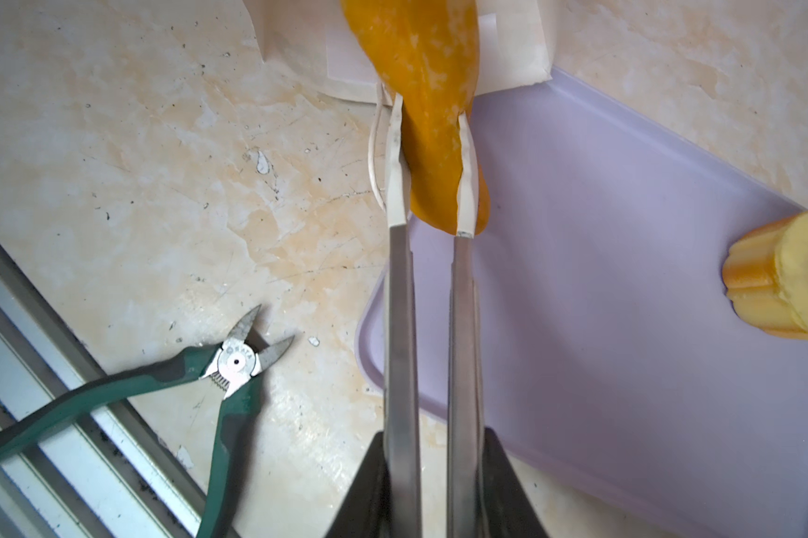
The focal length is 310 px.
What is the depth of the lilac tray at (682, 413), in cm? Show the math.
Actual size ~ 28.3 cm
Opposite edges: (574, 486), (723, 162)
Size in pixels = sqrt((723 - 574)**2 + (486 - 162)**2) = 357 px
Distance from the camera = focal length * actual size / size in pixels = 310 * 28.3 / 357 = 24.6 cm
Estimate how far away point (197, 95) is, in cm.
22.7
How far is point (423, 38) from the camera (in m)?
0.122
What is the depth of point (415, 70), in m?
0.125
